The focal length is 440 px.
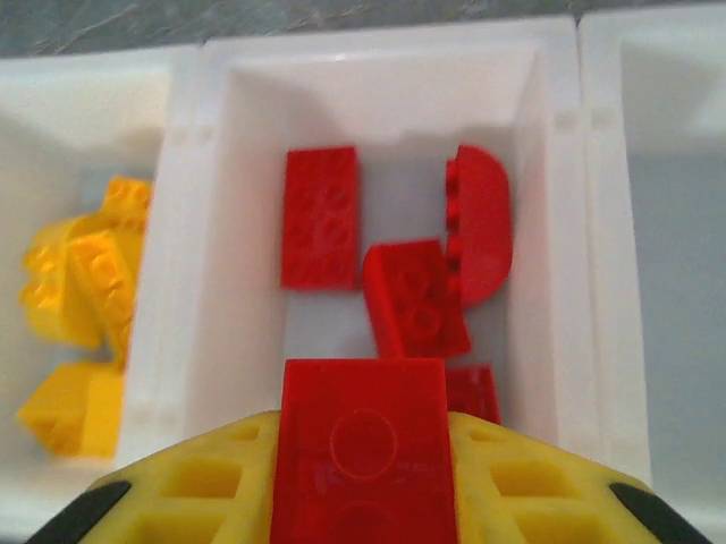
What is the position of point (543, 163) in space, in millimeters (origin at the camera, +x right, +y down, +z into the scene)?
(51, -30, 128)

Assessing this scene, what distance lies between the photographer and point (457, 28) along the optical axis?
0.452 feet

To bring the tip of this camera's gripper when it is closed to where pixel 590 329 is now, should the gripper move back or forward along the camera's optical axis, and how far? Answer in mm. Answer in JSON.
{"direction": "forward", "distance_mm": 19}

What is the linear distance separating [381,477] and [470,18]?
0.761 ft

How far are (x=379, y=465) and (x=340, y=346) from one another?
132 millimetres

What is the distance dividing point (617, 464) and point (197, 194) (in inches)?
5.42

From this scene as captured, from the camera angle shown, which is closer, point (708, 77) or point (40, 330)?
point (708, 77)

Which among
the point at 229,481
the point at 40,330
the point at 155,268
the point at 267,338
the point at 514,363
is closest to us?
the point at 229,481

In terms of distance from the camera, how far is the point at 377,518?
6.4 cm

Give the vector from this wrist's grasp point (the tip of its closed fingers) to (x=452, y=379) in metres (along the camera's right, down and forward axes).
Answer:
(0.031, 0.006, 0.073)

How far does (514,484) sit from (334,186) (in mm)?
145

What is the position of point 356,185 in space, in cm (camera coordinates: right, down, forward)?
(-0.5, -3.6, 19.3)

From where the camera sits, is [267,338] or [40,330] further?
[40,330]

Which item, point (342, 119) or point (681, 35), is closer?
point (681, 35)

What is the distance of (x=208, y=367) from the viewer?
0.446 ft

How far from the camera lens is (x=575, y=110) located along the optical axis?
0.126m

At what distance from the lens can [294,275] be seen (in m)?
0.187

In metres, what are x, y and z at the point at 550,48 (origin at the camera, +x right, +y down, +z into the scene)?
(0.054, -0.066, 0.131)

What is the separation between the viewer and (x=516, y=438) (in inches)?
3.02

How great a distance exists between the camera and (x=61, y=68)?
160 millimetres

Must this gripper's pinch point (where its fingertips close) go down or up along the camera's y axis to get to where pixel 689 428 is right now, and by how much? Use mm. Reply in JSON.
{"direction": "down", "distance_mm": 28}

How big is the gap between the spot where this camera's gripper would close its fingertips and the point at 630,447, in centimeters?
6.4

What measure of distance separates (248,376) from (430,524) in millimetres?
115

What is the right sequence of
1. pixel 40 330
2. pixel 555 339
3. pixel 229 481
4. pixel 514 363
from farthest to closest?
pixel 40 330
pixel 514 363
pixel 555 339
pixel 229 481

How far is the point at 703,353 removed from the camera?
0.176 meters

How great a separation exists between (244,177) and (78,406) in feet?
0.394

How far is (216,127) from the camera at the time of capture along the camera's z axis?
14.3cm
